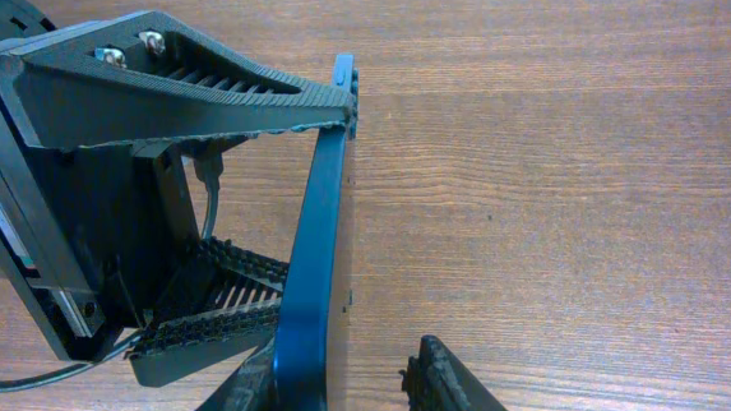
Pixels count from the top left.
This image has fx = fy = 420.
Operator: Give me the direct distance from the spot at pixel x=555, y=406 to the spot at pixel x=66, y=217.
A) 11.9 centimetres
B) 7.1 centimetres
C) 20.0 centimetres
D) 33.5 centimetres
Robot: D)
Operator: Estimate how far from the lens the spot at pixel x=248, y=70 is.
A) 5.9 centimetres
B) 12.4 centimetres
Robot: B)
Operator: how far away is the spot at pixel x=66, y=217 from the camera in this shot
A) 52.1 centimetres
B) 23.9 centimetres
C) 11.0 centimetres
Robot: C)
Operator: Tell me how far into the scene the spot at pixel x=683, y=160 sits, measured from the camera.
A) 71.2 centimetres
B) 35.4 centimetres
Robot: B)
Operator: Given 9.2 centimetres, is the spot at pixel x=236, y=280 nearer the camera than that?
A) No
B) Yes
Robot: A)
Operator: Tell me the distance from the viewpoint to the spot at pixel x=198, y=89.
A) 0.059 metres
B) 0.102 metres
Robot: B)
